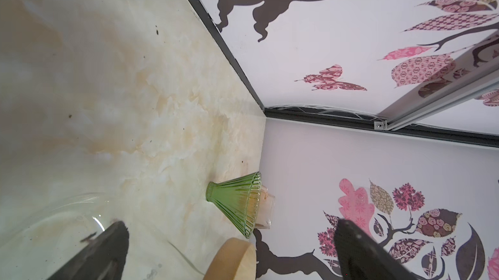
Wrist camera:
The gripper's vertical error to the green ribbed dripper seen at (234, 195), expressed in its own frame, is 16.5 cm down.
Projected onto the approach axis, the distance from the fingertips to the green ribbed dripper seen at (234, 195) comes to 17.8 cm.
